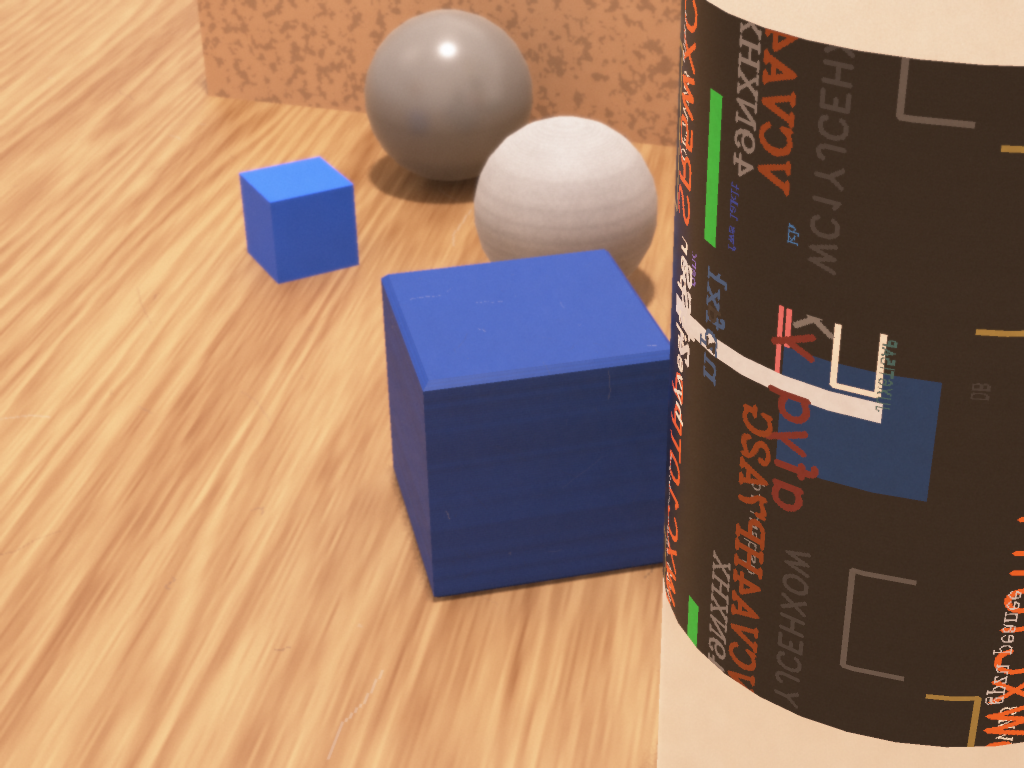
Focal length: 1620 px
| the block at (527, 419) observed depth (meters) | 0.249 |
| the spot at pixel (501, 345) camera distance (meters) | 0.252 |
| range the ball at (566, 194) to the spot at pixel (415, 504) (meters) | 0.088 |
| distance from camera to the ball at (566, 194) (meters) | 0.330 |
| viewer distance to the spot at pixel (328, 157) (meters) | 0.434 |
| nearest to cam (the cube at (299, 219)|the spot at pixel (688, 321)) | spot at pixel (688, 321) |
